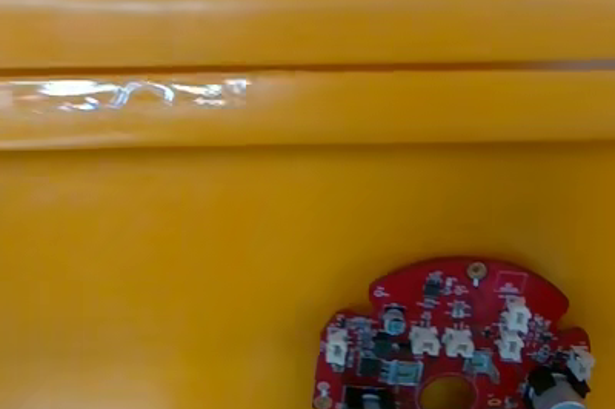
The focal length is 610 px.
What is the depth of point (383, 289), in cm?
18.9
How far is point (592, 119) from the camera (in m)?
0.13
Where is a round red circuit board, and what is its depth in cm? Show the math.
Position in the image: (452, 365)
Edge pixels: (317, 366), (592, 366)
Size in pixels = 592 - 317 = 275 px
Real size: about 9.0 cm
Distance from the camera = focal length * real size / size in pixels = 610 * 9.0 / 275 = 20.0 cm
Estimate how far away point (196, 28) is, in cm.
12.0
